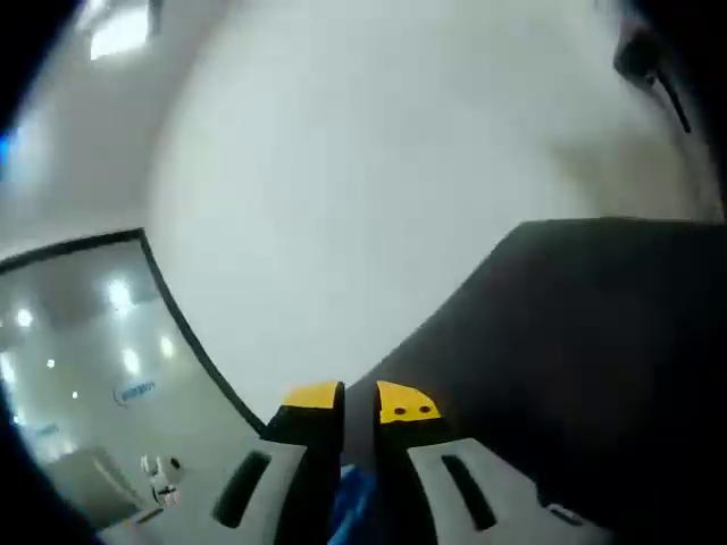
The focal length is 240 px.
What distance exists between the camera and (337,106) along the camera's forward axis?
1.698ft

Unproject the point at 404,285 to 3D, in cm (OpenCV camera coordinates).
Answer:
(10.0, 3.2, 55.4)

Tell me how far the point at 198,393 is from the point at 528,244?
1334 mm

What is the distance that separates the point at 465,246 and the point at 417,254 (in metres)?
0.109

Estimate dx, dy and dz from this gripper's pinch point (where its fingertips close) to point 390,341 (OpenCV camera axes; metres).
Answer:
(0.061, 0.121, 0.465)

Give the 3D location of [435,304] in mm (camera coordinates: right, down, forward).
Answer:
(170, 76, 533)

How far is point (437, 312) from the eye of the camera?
0.519 meters

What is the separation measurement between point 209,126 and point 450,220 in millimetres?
996

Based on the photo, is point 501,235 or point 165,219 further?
point 165,219

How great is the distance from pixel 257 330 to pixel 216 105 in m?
0.951

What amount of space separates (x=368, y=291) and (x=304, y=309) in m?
0.209

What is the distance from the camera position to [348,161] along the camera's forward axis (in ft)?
1.784

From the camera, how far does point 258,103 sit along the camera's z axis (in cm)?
60.8

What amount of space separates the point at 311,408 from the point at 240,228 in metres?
0.780

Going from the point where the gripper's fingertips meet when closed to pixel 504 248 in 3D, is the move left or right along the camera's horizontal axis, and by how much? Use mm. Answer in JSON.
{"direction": "right", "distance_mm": 256}

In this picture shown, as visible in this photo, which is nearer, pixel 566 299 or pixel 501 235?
pixel 566 299

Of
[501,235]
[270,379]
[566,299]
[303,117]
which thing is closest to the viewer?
[566,299]

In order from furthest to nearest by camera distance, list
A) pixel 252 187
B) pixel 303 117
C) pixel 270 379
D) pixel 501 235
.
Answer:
1. pixel 270 379
2. pixel 252 187
3. pixel 303 117
4. pixel 501 235

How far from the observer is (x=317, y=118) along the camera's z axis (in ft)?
1.791

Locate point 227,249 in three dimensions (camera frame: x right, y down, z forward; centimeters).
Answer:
(-48.4, -8.2, 77.2)

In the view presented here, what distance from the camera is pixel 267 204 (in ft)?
2.168

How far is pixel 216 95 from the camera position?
26.92 inches

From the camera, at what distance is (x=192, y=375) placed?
899 mm

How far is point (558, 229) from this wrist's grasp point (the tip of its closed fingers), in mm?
263

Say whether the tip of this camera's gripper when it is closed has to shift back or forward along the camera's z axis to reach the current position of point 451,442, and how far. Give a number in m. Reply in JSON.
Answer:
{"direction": "back", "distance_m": 0.072}

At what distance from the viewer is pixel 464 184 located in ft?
1.510
